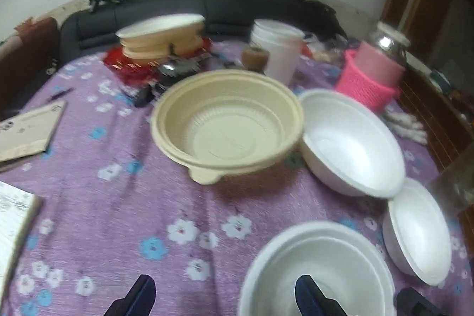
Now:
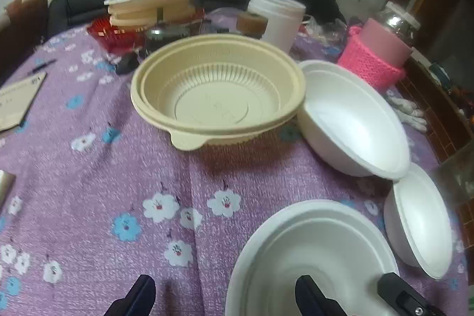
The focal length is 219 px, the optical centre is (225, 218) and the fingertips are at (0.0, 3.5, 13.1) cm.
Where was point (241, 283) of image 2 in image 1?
[250, 294]
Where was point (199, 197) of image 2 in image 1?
[215, 221]
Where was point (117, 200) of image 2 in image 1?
[144, 225]
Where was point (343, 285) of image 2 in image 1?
[344, 295]
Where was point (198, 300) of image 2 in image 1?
[215, 309]
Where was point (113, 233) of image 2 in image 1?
[141, 253]
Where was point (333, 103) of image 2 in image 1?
[333, 127]
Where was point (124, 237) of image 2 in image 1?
[151, 256]
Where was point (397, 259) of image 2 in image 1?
[395, 270]
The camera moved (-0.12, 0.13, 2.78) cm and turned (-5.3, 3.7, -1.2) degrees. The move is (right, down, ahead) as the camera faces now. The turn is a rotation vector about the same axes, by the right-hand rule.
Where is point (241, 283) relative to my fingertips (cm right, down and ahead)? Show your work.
Match in image 1: (250, 294)
Lens distortion: too large to triangulate
Estimated depth ≈ 10.7 cm
Right of the camera = (x − centre x) × depth / focal length = (241 − 225) × 10.7 / 219 = 0.8 cm
Down from the camera = (y − centre y) × depth / focal length = (283 − 218) × 10.7 / 219 = 3.2 cm
Offset = (right, down, depth) − fingertips = (0.8, 3.2, 10.7) − (0.0, 3.5, 13.1) = (0.8, -0.3, -2.4) cm
Would the fingertips close on that exact spot? yes
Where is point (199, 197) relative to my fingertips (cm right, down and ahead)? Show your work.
Match in image 1: (215, 221)
Lens distortion: small
Corrected for the turn = (215, 221) rotated by (5.3, -3.7, 1.2) degrees = (201, 200)
Parallax in y = 200 − 197 = 3 px, too small to triangulate
Estimated depth ≈ 16.4 cm
Right of the camera = (x − centre x) × depth / focal length = (199 − 225) × 16.4 / 219 = -1.9 cm
Down from the camera = (y − centre y) × depth / focal length = (197 − 218) × 16.4 / 219 = -1.6 cm
Offset = (right, down, depth) − fingertips = (-1.9, -1.6, 16.4) − (0.0, 3.5, 13.1) = (-1.9, -5.1, 3.3) cm
Would the fingertips close on that exact spot? no
